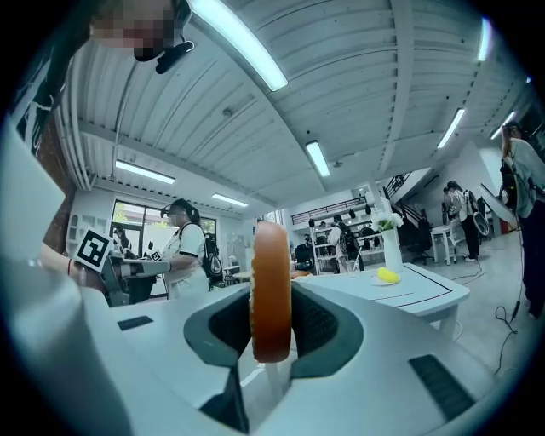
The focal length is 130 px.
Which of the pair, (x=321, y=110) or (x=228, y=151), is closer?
(x=321, y=110)

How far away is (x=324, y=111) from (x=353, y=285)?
7.493 ft

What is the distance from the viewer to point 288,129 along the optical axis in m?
1.701

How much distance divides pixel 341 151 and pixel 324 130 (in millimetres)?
793

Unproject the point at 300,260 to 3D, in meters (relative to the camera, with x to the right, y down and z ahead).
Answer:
(0.854, 1.375, 4.085)

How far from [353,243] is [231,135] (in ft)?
9.259

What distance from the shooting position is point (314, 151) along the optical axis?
1.957m

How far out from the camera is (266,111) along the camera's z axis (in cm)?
154.9

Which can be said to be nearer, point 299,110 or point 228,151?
point 299,110

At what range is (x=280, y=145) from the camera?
222.9cm

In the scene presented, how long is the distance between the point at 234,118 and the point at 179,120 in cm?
85.5

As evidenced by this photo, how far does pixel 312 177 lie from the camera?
11.331 feet

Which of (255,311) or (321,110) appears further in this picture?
(321,110)

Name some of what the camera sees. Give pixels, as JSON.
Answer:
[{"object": "slice", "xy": [270, 256]}]

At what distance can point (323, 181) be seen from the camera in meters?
3.762

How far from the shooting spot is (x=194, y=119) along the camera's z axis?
1435 millimetres

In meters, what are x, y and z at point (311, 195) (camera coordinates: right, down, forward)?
(1.289, -0.818, 4.342)

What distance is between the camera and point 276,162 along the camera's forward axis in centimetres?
270.6
